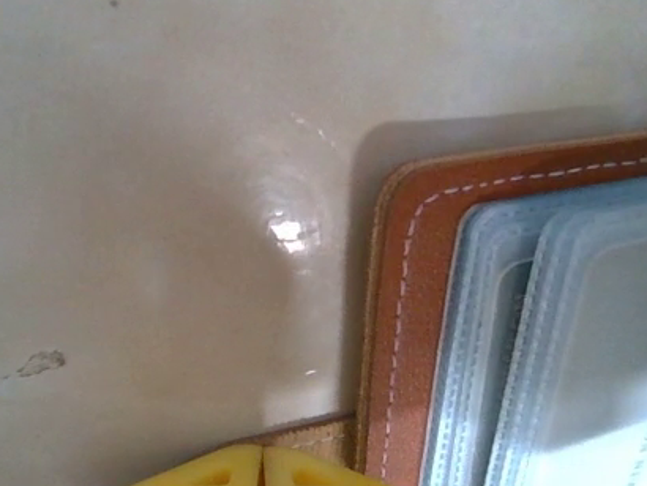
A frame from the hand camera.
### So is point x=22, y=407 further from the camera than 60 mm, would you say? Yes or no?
yes

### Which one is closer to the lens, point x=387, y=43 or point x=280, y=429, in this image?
point x=387, y=43

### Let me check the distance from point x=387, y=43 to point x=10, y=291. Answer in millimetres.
about 51 mm

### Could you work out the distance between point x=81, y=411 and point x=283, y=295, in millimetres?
about 30 mm

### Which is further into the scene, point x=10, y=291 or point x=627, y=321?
point x=627, y=321

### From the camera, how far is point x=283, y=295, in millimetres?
about 81 mm

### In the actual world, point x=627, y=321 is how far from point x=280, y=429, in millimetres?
about 52 mm

